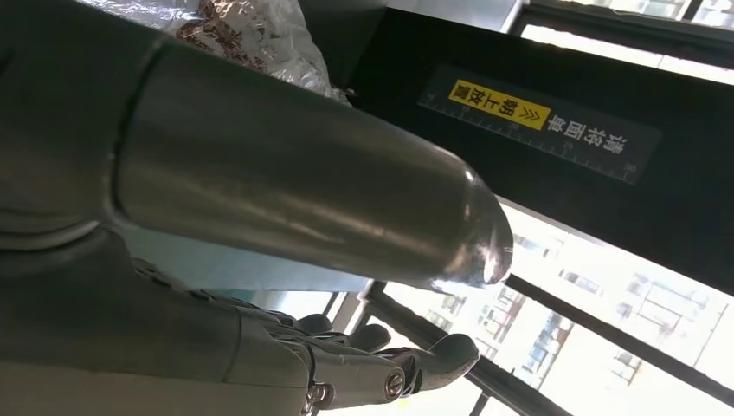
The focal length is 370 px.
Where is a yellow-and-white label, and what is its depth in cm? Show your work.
Position in the image: (540, 120)
Edges: (453, 89), (546, 120)
Apparent size = √((546 − 453)² + (120 − 89)²) = 98 px
Actual size ≈ 8.9 cm
Distance = focal length × actual size ÷ apparent size = 370 × 8.9 ÷ 98 = 33.6 cm
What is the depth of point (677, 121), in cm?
27.8
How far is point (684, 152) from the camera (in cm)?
27.4
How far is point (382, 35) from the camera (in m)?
0.396
